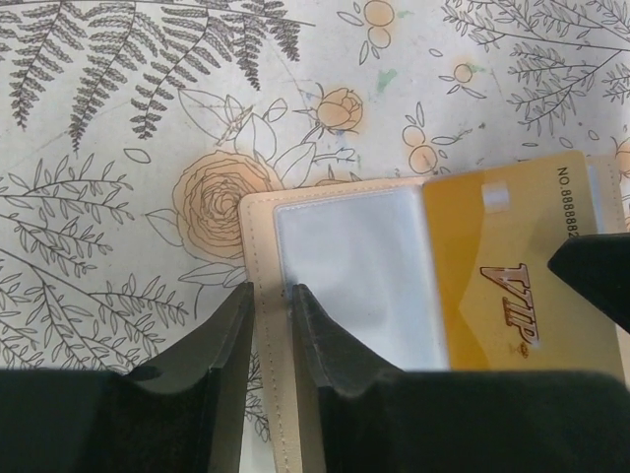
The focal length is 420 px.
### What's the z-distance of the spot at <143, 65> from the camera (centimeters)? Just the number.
14.4

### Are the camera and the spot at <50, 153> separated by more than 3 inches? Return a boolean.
true

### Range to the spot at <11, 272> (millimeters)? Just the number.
128

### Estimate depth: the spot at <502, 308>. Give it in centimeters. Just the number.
15.6

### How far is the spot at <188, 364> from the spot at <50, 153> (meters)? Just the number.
0.099

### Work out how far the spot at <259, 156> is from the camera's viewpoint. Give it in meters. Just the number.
0.154

